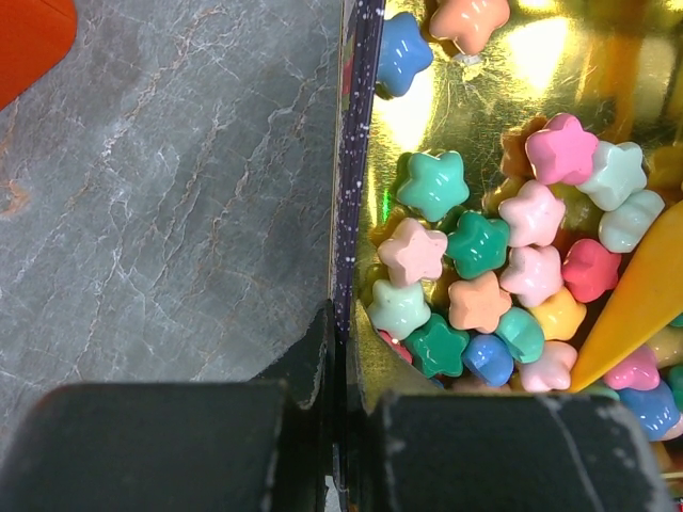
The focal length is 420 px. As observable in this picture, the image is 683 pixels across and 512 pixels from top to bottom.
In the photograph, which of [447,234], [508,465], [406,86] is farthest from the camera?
[447,234]

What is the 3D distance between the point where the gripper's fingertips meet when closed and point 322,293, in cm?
5.1

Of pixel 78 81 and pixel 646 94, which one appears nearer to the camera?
pixel 646 94

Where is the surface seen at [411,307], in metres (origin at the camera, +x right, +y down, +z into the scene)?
(0.024, 0.019, 0.155)

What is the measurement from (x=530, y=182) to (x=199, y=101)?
0.148 m

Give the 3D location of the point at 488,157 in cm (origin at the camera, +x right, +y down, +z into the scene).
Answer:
(5.4, -3.8, 15.9)

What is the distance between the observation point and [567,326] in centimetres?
16.6

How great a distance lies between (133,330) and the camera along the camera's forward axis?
0.675ft

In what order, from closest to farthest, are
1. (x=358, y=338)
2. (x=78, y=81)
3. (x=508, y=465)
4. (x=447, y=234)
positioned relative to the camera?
(x=508, y=465), (x=358, y=338), (x=447, y=234), (x=78, y=81)

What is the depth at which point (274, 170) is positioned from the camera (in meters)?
0.193

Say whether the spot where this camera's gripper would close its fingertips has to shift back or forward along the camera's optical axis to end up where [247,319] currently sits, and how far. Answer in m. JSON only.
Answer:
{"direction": "forward", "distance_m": 0.054}

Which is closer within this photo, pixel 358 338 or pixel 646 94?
pixel 358 338

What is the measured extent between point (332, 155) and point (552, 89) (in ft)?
0.305

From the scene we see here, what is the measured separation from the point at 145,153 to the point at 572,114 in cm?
18.4

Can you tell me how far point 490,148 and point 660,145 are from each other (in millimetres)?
71

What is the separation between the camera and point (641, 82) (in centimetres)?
16.1

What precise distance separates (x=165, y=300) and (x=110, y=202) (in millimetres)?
53

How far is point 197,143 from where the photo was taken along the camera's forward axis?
7.58 inches

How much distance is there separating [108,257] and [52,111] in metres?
0.072

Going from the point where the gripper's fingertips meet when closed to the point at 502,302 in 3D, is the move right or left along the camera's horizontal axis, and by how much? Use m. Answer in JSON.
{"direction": "right", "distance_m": 0.061}

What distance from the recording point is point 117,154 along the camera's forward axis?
0.194 m

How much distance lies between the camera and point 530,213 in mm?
152

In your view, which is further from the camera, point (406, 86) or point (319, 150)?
point (319, 150)

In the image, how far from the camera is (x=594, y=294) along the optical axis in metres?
0.165

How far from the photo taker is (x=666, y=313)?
0.473 feet

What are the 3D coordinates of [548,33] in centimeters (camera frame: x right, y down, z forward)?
(7.3, -8.2, 15.2)

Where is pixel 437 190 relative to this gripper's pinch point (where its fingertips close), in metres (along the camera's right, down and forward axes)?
(0.034, -0.043, 0.001)
